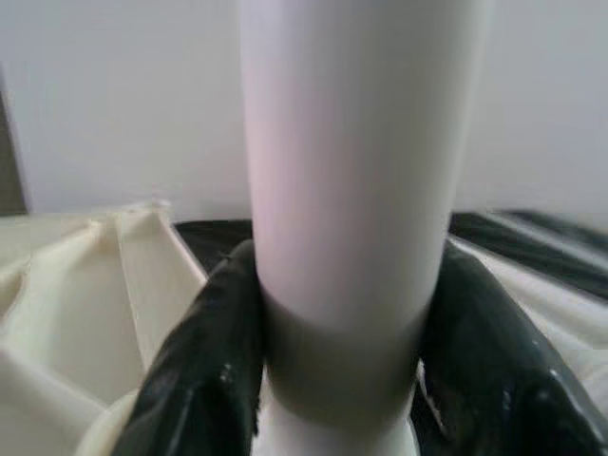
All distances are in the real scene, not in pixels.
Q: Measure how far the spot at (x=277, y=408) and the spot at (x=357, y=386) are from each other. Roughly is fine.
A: 2 cm.
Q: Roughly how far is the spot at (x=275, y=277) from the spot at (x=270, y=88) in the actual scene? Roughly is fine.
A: 3 cm.
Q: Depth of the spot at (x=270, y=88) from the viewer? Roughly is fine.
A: 6 cm.
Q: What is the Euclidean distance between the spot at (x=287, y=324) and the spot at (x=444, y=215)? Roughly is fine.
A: 3 cm.
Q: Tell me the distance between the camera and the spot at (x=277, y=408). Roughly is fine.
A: 8 cm.
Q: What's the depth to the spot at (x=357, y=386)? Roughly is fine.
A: 7 cm.
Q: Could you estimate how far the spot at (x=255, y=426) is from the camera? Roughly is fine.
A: 6 cm.
